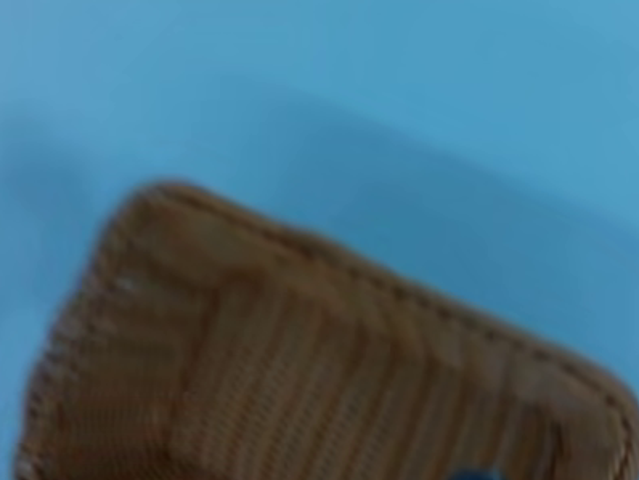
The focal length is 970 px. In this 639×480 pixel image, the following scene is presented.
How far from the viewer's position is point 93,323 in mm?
532

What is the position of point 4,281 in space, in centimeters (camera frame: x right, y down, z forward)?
(-22.2, 3.0, 71.1)

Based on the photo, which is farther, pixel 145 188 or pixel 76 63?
pixel 76 63

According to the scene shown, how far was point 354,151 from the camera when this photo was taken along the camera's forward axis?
65.8 centimetres

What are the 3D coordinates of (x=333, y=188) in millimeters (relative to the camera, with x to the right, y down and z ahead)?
(9, -35, 656)

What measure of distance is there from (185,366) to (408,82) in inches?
9.37

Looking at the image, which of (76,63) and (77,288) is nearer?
(77,288)

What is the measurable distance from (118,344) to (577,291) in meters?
0.28

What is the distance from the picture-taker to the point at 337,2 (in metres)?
0.69

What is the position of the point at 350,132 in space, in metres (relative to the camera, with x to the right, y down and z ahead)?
(0.021, -0.073, 0.661)

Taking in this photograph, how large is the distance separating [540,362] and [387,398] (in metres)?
0.17

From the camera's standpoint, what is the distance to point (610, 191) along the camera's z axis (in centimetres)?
60.0

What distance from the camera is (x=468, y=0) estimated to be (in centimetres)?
65.6

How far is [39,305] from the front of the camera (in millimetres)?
699

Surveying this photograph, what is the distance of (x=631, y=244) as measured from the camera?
1.931ft

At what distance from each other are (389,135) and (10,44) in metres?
0.30

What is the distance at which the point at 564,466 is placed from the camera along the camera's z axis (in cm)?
54.6

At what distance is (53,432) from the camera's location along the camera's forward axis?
0.53m

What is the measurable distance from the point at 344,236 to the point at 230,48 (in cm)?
16.5

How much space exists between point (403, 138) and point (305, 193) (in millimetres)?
75

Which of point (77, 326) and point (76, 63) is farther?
point (76, 63)
